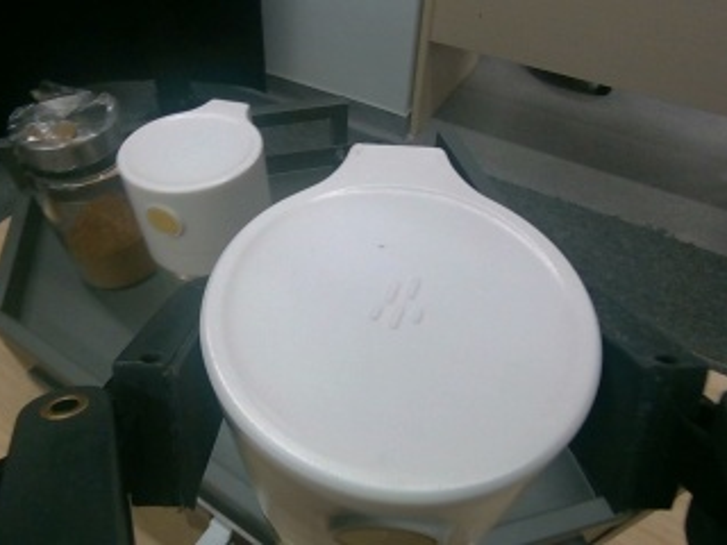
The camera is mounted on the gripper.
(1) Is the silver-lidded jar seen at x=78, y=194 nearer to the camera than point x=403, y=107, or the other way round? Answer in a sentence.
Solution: In the comparison between point x=403, y=107 and the silver-lidded jar seen at x=78, y=194, the closer to the camera is the silver-lidded jar seen at x=78, y=194.
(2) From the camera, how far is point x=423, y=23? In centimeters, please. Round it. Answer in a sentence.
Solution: The range from the camera to point x=423, y=23 is 149 centimeters.
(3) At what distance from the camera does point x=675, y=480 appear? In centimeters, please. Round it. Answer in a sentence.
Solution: The range from the camera to point x=675, y=480 is 8 centimeters.
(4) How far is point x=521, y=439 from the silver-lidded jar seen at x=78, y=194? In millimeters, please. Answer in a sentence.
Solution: The real-world distance between point x=521, y=439 and the silver-lidded jar seen at x=78, y=194 is approximately 268 millimeters.
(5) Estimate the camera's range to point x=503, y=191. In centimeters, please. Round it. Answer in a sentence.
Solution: Measured from the camera, point x=503, y=191 is 164 centimeters away.
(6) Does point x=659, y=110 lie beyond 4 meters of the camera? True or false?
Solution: false
